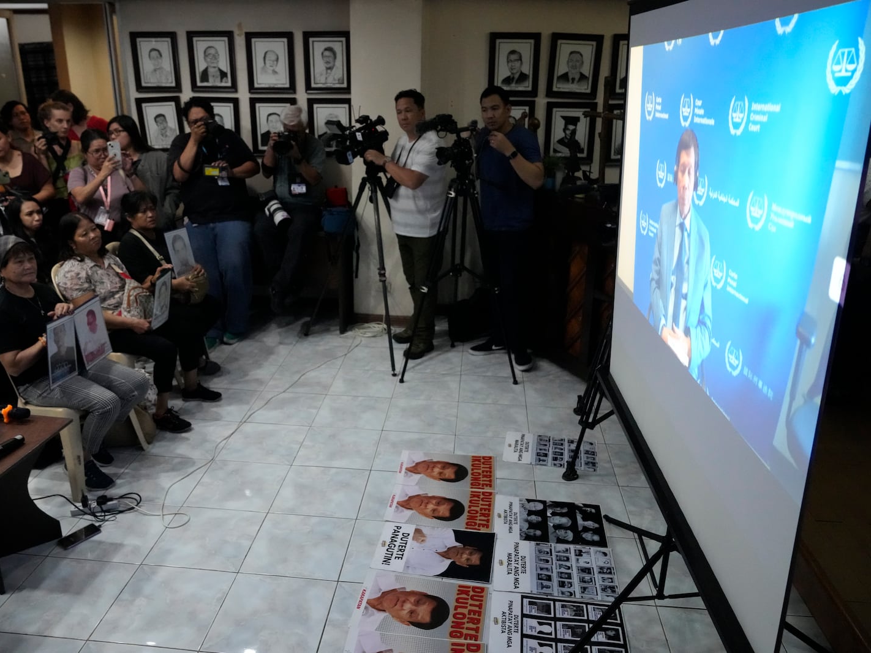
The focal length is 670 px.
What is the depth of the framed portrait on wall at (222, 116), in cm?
511.7
